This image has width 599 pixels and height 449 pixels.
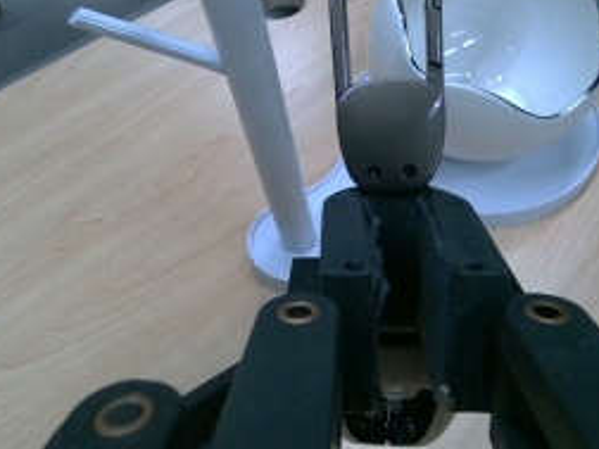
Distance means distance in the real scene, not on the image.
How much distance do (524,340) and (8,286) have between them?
324 millimetres

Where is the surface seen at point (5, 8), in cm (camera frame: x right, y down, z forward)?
(-95.5, -70.8, 172.5)

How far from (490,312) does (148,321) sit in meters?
0.24

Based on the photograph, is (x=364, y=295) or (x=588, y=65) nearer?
(x=364, y=295)

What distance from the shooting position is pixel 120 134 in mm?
384

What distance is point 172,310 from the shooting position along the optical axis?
0.29 m

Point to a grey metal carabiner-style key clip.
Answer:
(386, 96)

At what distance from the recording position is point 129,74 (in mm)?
425

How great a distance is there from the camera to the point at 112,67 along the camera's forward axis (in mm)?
434

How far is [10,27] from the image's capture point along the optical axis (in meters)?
1.65

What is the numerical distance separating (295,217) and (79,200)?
16.8 cm

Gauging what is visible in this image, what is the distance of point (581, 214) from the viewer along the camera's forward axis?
291 millimetres

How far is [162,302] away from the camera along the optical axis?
29.7 centimetres

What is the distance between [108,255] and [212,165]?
0.09 m

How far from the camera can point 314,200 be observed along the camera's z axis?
0.31 metres

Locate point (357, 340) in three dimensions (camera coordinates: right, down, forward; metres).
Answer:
(0.009, 0.018, 0.079)

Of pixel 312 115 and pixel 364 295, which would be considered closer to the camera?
pixel 364 295

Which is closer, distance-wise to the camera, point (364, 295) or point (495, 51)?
point (364, 295)
